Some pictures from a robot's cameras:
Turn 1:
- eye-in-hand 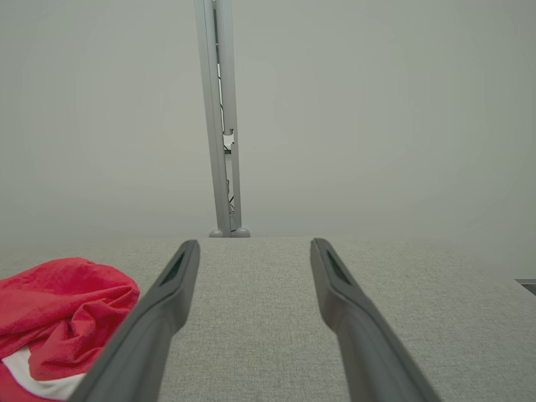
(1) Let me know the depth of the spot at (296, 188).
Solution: The estimated depth of the spot at (296, 188) from the camera is 72.6 cm.
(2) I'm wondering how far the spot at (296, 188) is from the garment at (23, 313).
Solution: The actual distance between the garment at (23, 313) and the spot at (296, 188) is close to 60.4 cm.
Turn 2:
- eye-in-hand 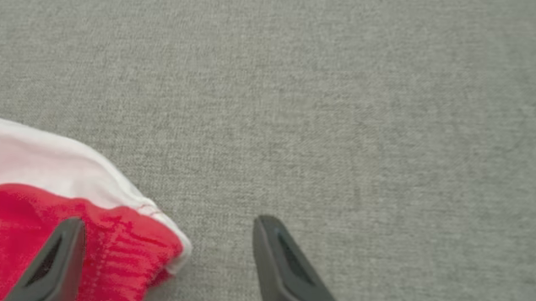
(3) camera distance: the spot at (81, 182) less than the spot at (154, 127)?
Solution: Yes
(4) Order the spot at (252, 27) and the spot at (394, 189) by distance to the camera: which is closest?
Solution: Between the spot at (252, 27) and the spot at (394, 189), the one that comes first in depth is the spot at (394, 189).
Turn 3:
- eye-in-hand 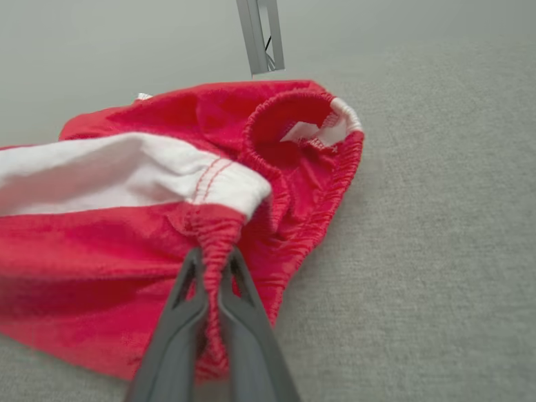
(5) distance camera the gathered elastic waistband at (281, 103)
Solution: The picture puts the gathered elastic waistband at (281, 103) at a depth of 18.3 cm.
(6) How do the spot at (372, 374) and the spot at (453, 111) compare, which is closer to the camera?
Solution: Looking at the spot at (372, 374) and the spot at (453, 111), the camera sits closer to the spot at (372, 374).
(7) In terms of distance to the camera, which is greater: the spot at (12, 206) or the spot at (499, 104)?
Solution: Between the spot at (499, 104) and the spot at (12, 206), the one that lies farther from the camera is the spot at (499, 104).
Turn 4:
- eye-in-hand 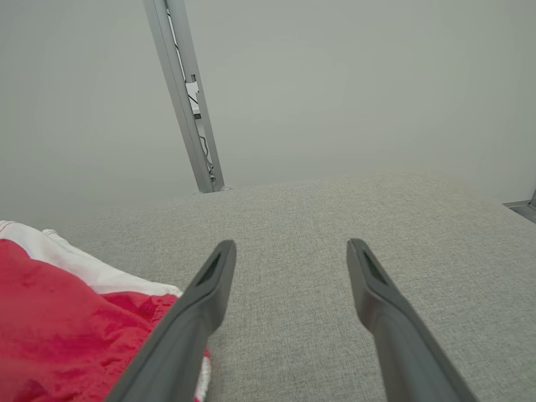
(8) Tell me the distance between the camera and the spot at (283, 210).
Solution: The depth of the spot at (283, 210) is 33.2 cm.
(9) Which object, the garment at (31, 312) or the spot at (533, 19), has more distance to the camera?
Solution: For the garment at (31, 312) versus the spot at (533, 19), the deeper object is the spot at (533, 19).
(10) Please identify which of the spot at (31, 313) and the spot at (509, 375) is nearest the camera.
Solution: In this photo, of the spot at (31, 313) and the spot at (509, 375), the one closer to the camera is the spot at (509, 375).
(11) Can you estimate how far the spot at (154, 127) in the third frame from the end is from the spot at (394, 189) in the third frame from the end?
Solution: A string stretched from the spot at (394, 189) in the third frame from the end to the spot at (154, 127) in the third frame from the end would measure 8.7 cm.
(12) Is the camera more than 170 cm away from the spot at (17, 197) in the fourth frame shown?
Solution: No
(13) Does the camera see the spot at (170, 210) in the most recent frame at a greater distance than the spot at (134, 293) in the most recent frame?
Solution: Yes
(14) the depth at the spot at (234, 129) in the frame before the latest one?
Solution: The spot at (234, 129) in the frame before the latest one lies at roughly 22.5 cm from the camera.
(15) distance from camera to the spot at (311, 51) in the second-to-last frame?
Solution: The estimated depth of the spot at (311, 51) in the second-to-last frame from the camera is 69.1 cm.
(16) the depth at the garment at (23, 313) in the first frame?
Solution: Seen from the camera, the garment at (23, 313) in the first frame lies at a depth of 19.4 cm.
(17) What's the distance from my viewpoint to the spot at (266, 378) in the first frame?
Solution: The distance from the camera to the spot at (266, 378) in the first frame is 20.6 cm.
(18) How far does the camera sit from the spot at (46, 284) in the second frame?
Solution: The spot at (46, 284) in the second frame appears at a camera distance of 7.1 cm.
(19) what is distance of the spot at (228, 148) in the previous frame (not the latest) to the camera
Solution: The camera's distance to the spot at (228, 148) in the previous frame (not the latest) comes out to 22.1 cm.
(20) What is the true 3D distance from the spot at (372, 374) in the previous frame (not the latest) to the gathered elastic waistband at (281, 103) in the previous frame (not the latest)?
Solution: Measured point to point, the spot at (372, 374) in the previous frame (not the latest) and the gathered elastic waistband at (281, 103) in the previous frame (not the latest) are 13.1 cm apart.
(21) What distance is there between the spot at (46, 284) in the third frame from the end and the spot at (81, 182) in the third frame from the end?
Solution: The vector from the spot at (46, 284) in the third frame from the end to the spot at (81, 182) in the third frame from the end has a length of 5.0 cm.
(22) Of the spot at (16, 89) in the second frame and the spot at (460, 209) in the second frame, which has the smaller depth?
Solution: Between the spot at (16, 89) in the second frame and the spot at (460, 209) in the second frame, the one that comes first in depth is the spot at (460, 209) in the second frame.
